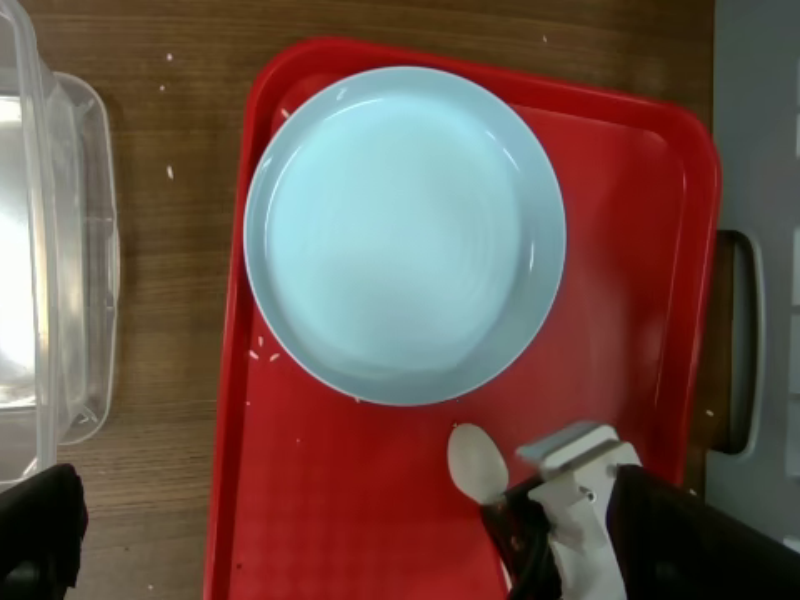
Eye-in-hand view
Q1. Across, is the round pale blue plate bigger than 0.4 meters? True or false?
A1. false

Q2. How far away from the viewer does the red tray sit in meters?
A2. 0.323 meters

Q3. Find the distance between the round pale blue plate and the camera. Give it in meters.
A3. 0.316 meters

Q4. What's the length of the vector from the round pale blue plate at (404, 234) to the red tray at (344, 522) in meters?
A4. 0.175 meters

